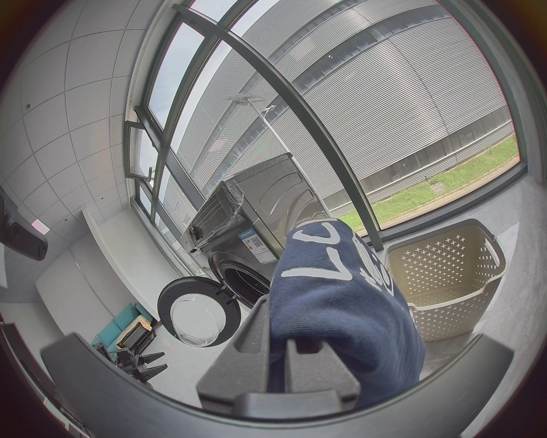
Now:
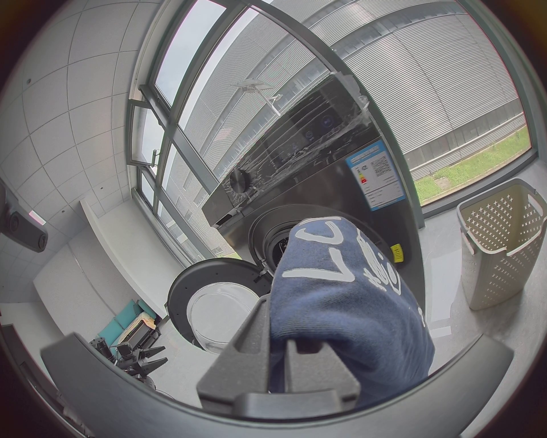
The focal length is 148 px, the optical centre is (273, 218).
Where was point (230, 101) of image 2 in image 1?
[211, 131]
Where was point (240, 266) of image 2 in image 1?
[205, 282]
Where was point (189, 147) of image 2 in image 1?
[180, 169]
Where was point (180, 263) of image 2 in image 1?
[175, 268]
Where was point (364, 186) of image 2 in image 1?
[252, 250]
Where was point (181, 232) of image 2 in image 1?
[175, 240]
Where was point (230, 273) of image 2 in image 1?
[198, 287]
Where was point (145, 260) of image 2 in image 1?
[142, 265]
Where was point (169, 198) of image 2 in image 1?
[165, 210]
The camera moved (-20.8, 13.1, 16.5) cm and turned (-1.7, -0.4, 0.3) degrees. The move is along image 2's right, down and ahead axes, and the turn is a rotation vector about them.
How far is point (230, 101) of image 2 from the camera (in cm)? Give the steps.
In image 1: (211, 131)
Lens distortion: too large to triangulate
Depth ≈ 98.1 cm
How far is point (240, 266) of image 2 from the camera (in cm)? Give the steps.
In image 1: (205, 282)
Lens distortion: too large to triangulate
Depth ≈ 49.9 cm
